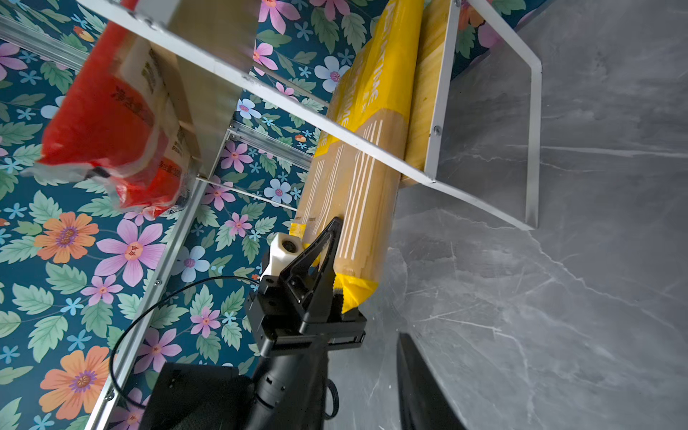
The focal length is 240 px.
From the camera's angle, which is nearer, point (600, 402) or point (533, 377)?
point (600, 402)

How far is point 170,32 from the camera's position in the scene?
10.9 cm

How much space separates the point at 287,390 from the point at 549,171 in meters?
0.31

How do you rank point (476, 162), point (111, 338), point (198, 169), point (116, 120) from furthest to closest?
point (111, 338), point (476, 162), point (198, 169), point (116, 120)

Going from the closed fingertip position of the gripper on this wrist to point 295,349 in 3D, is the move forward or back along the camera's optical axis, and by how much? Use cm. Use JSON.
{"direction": "forward", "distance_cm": 9.1}

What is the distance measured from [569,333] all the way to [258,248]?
2.337 feet

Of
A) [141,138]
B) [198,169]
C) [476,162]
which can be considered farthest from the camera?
[476,162]

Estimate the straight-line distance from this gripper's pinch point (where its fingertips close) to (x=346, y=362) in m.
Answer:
0.44

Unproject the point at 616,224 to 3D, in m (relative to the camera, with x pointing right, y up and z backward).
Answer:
(0.214, -0.013, -0.201)

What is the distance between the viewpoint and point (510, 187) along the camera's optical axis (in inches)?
11.54

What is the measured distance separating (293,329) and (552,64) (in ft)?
1.30

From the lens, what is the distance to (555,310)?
0.719 feet

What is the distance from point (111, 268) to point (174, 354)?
9.38 inches

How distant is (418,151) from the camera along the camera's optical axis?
19.2 cm

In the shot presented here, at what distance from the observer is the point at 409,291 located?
385 mm

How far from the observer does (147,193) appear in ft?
0.63

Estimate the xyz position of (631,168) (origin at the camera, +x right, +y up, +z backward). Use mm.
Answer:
(229, 31, -203)

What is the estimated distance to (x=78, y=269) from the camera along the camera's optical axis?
1.740 feet

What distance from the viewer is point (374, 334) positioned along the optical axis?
0.42 metres

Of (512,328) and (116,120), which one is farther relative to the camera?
(512,328)

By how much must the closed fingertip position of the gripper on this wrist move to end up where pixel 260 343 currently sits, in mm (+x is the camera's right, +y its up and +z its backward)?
(-72, -43, -82)

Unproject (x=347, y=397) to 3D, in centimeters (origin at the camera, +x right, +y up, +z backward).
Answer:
(-2.3, -31.9, -43.1)

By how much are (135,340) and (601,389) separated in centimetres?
76.8

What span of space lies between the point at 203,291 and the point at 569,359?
0.74 metres

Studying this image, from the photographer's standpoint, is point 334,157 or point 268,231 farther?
point 268,231

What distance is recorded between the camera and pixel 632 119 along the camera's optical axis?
21.2 cm

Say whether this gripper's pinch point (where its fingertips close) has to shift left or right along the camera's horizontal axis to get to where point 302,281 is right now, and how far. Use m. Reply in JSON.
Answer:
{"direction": "left", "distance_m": 0.048}
